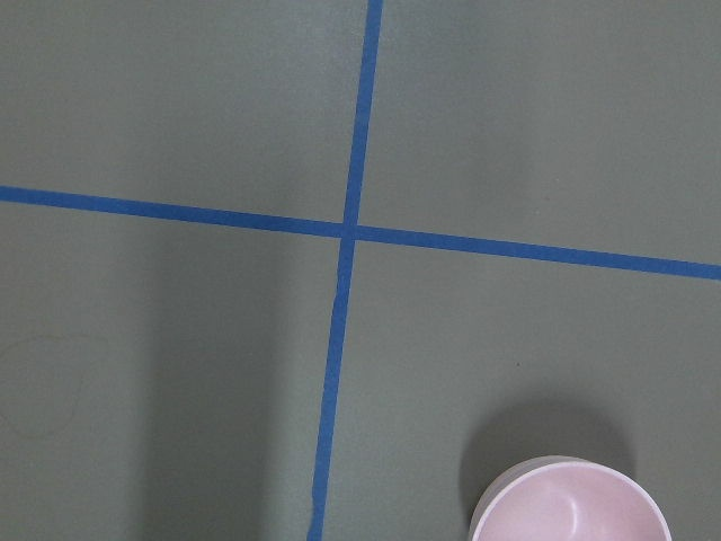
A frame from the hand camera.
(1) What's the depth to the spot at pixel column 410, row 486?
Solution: 357mm
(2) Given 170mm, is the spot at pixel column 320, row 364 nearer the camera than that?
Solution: No
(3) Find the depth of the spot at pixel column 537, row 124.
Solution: 361mm
